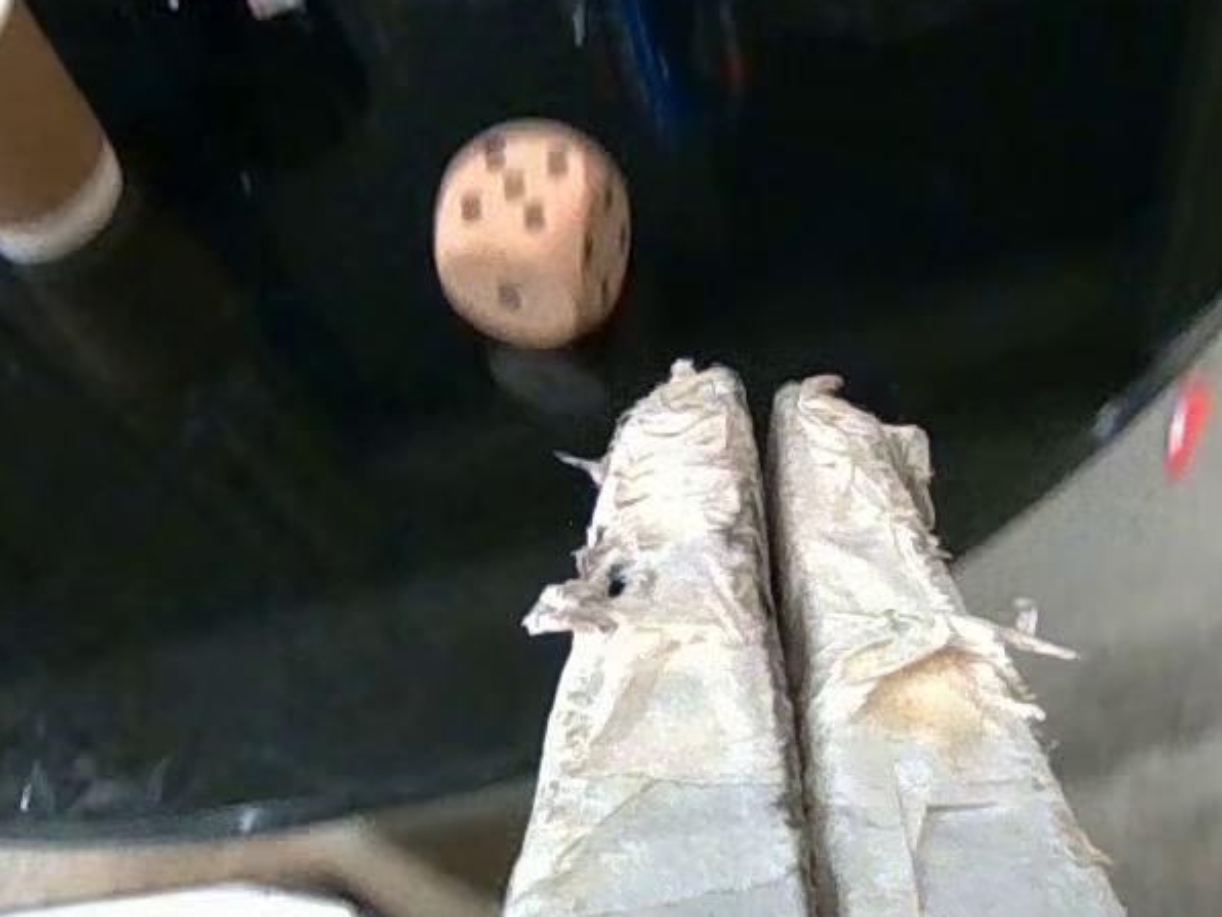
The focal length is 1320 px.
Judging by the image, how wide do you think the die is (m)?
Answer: 0.062 metres
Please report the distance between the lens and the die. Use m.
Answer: 0.419 metres
